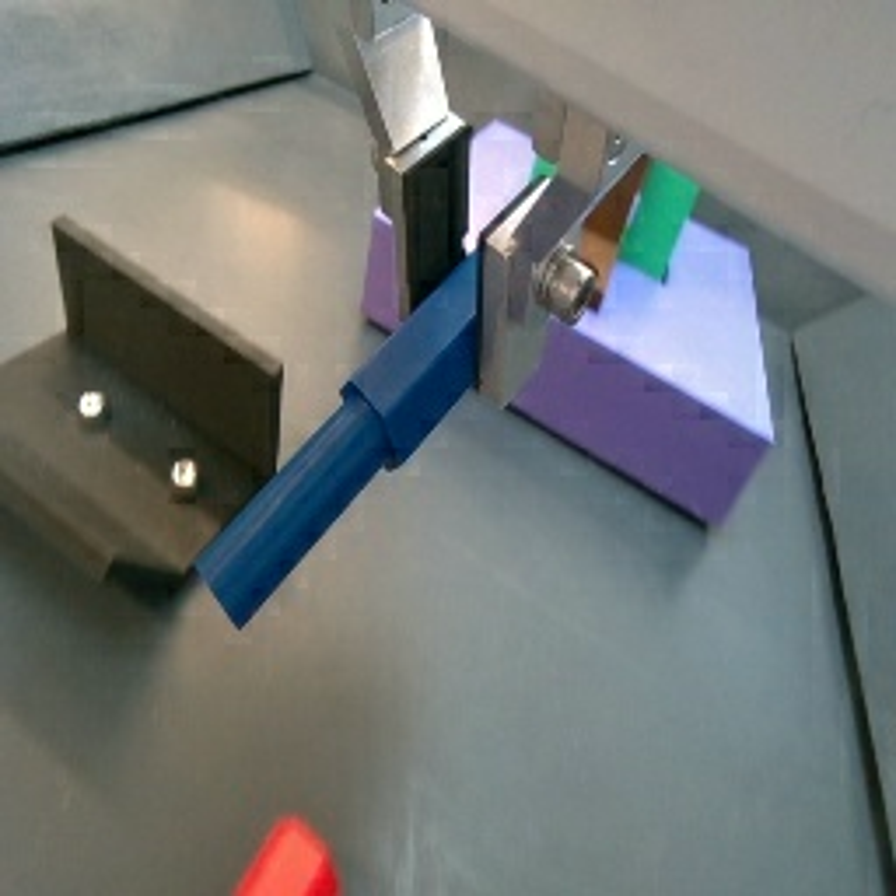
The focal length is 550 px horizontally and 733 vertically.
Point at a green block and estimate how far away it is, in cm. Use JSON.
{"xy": [666, 204], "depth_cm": 33.9}
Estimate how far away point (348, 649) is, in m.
0.21
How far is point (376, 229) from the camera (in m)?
0.31
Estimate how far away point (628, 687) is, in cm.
23.2
